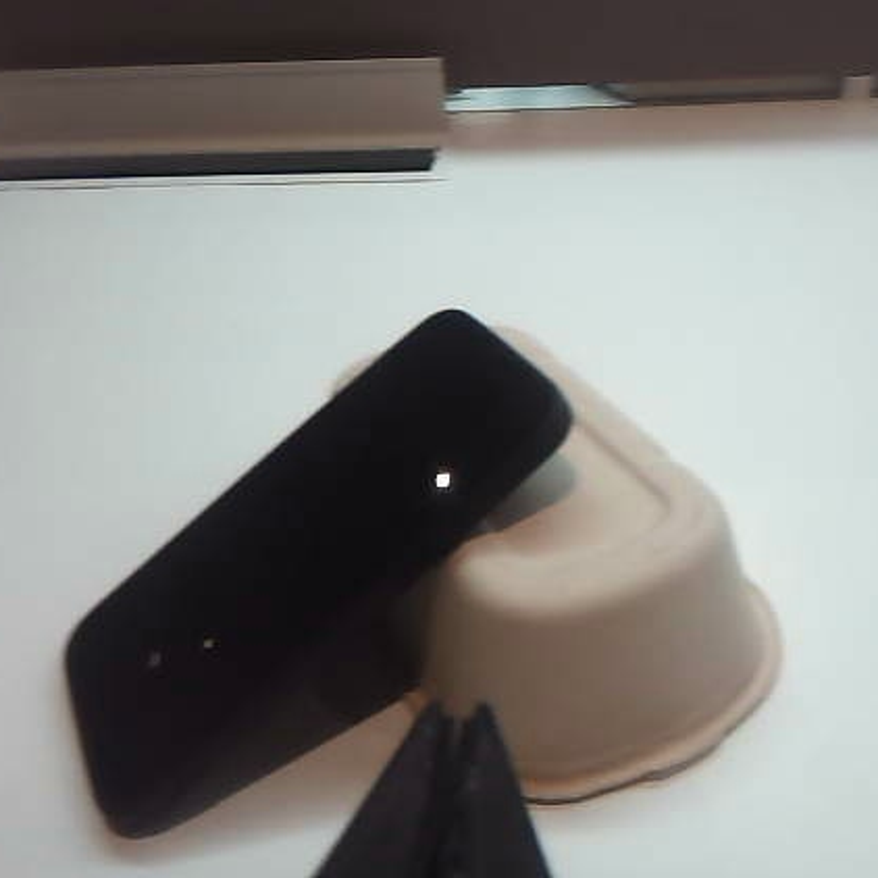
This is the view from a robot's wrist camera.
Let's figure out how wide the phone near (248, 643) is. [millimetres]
83

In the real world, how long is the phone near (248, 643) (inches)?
6.3

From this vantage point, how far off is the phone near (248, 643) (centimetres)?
25.5

